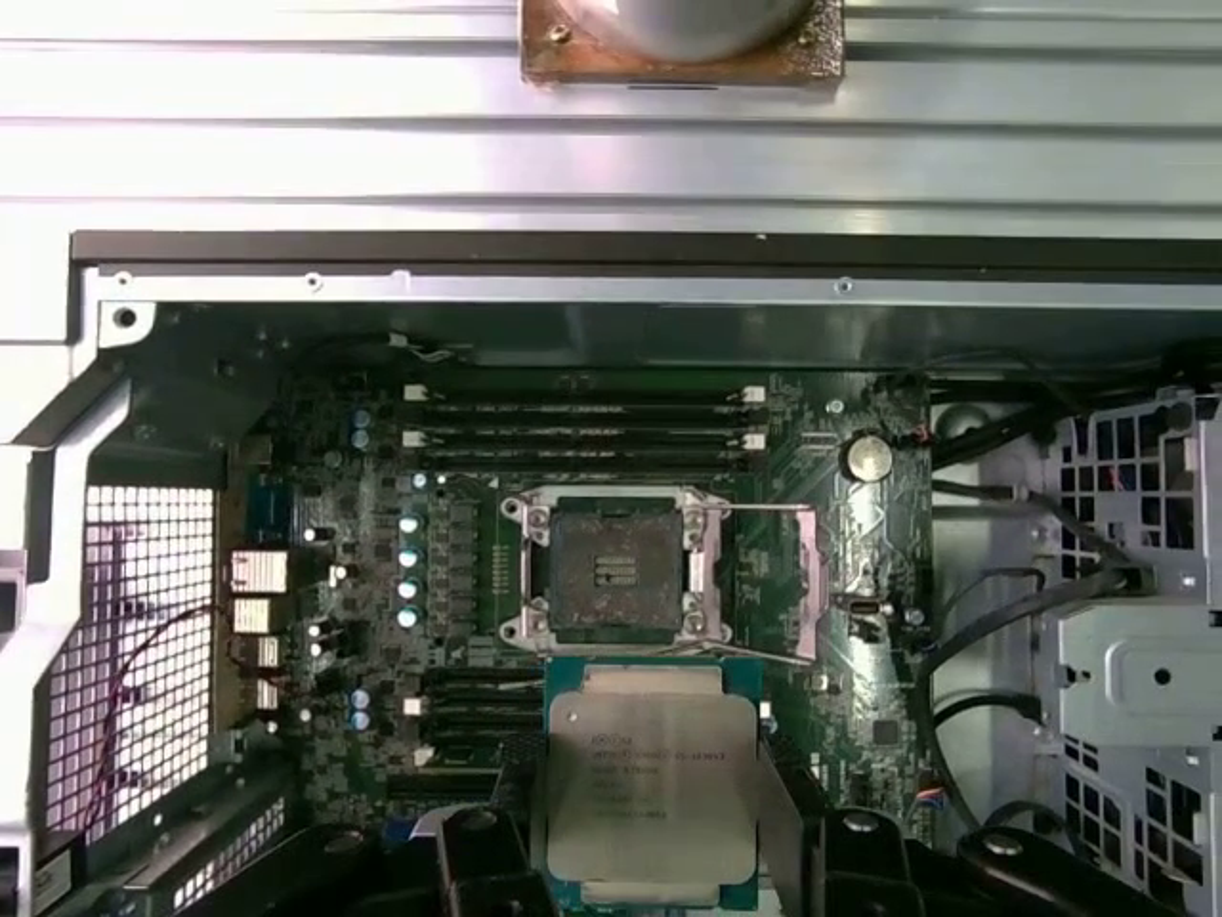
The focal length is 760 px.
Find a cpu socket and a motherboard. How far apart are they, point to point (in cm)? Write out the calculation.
Cpu socket: at (617, 558), depth ≈ 33.8 cm
Motherboard: at (493, 524), depth ≈ 34.1 cm
Difference across the image ≈ 5.8 cm
Depth difference = 34.1 − 33.8 = 0.3 cm
Total distance = √(difference across the image² + depth difference²) = √(5.8² + 0.3²) = 5.8 cm
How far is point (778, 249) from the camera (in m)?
0.194
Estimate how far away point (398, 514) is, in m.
0.341
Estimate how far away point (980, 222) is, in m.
0.366
